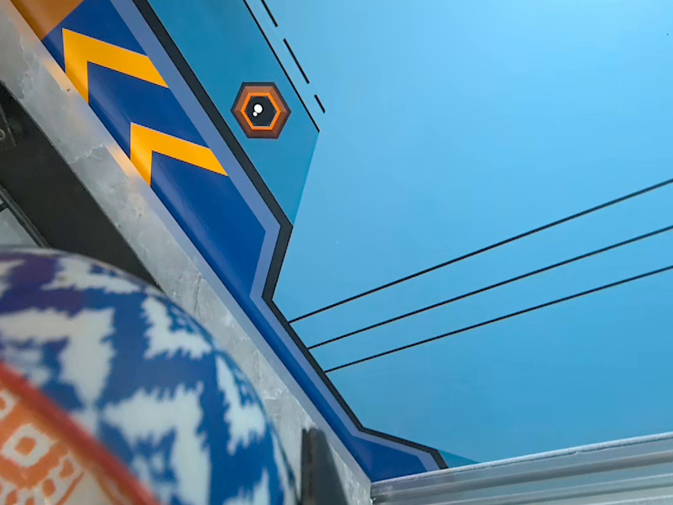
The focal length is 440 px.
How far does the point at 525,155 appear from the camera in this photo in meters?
0.337

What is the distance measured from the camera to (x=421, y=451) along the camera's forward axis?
1.790 feet

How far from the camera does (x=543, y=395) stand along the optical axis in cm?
47.2

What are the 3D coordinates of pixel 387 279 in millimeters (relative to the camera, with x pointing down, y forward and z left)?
(20, 415, -44)

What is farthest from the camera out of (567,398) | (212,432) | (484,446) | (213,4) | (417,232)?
(484,446)

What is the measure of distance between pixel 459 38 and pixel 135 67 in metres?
0.245

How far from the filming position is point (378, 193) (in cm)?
36.8

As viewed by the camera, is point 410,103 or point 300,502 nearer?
point 300,502

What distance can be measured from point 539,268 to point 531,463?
0.234 meters

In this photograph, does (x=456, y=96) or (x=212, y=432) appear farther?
(x=456, y=96)

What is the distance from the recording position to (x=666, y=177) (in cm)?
33.8

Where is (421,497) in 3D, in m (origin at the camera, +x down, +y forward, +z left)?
(0.260, 0.554, -0.093)

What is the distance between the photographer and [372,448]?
21.78 inches

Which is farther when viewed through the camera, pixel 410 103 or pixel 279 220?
pixel 279 220

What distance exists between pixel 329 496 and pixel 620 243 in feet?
1.219

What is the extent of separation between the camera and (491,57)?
0.301 m

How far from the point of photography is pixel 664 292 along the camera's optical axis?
391mm

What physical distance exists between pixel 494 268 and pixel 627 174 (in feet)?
0.379

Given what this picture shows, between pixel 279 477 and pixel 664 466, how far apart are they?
52.2 cm

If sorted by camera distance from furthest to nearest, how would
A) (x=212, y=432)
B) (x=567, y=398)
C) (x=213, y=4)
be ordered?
(x=567, y=398) → (x=213, y=4) → (x=212, y=432)

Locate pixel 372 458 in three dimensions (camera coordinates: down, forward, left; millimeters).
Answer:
(227, 564, -38)

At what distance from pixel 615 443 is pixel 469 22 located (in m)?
0.418

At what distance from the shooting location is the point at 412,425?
1.710 feet
